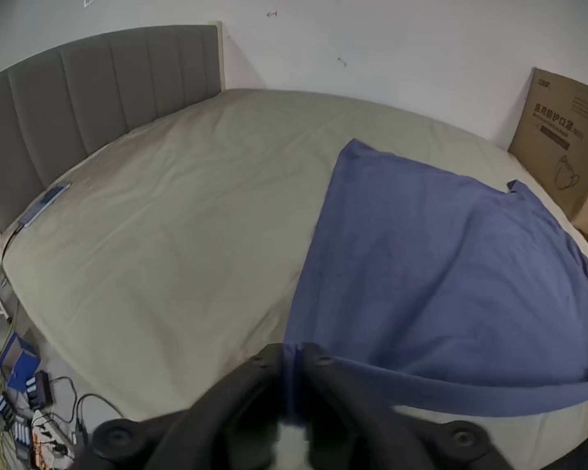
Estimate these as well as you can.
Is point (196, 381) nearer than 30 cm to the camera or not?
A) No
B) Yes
B
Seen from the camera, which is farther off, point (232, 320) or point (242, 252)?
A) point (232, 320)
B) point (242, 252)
B
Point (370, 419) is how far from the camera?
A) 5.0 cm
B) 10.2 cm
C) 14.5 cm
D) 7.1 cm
A
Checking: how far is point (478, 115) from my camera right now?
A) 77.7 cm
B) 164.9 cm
A
